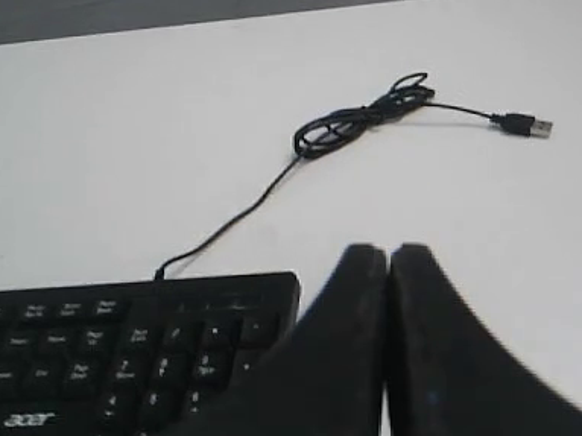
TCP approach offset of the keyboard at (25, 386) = 0.189 m
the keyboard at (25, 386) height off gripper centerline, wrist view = down 0.162 m
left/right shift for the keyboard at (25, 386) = left 0.163 m
